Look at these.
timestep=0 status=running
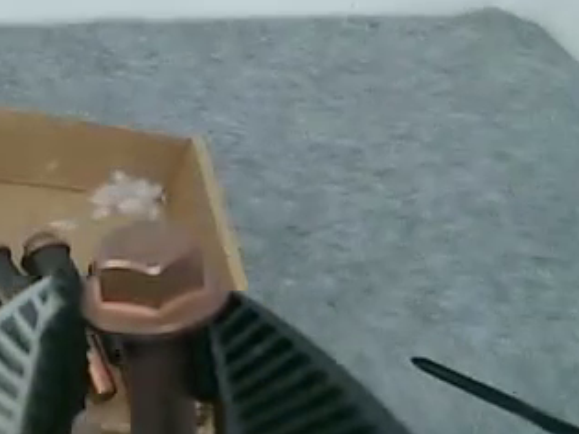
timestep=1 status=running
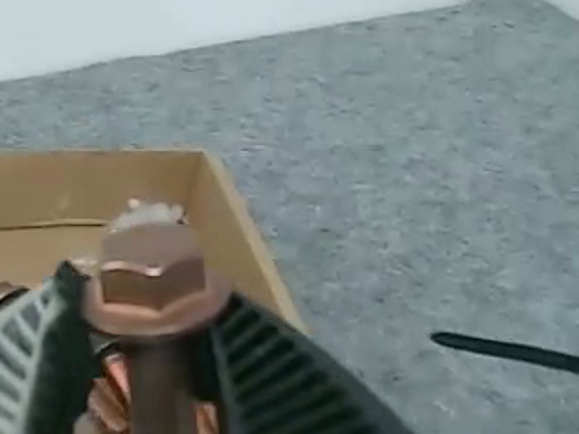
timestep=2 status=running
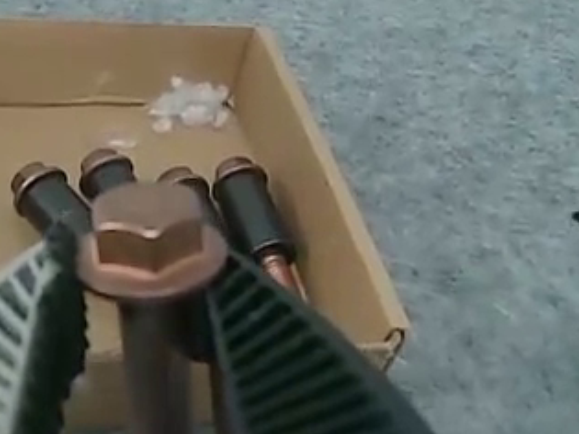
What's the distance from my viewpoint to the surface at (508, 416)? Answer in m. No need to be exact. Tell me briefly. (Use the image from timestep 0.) Looks like 0.37 metres.
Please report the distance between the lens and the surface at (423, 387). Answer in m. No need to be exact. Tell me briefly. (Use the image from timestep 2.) About 0.27 metres.
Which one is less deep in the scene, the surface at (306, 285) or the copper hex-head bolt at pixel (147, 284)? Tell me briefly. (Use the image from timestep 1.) The copper hex-head bolt at pixel (147, 284) sits closer.
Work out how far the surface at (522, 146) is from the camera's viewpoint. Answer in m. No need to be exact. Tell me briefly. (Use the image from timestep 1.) 0.49 metres or so.
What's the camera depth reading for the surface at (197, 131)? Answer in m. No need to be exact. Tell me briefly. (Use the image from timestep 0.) It's about 0.45 metres away.
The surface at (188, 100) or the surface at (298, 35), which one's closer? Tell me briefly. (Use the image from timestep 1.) That would be the surface at (188, 100).
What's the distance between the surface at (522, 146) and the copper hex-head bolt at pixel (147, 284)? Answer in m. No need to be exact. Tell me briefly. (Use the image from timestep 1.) roughly 0.41 metres
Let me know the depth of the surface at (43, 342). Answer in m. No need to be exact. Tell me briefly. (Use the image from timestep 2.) Depth: 0.10 metres.
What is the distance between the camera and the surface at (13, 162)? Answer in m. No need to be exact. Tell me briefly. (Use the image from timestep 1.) I'd estimate 0.33 metres.
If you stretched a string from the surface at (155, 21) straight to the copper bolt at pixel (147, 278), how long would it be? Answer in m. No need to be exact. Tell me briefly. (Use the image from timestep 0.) Just about 0.45 metres.
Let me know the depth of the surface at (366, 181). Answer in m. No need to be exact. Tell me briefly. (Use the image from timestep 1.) 0.43 metres, roughly.
